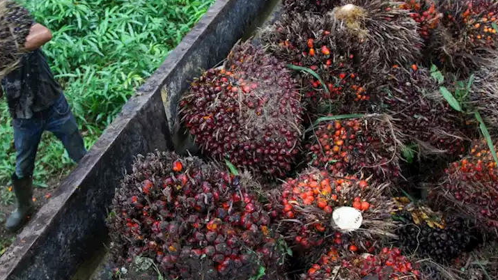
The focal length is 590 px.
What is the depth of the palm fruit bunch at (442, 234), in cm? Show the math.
Endpoints: (394, 215), (477, 244)
Actual size ≈ 36.7 cm
Apparent size = sqrt((477 - 394)^2 + (244 - 215)^2) = 88 px
Depth = focal length * actual size / apparent size = 590 * 36.7 / 88 = 246.1 cm
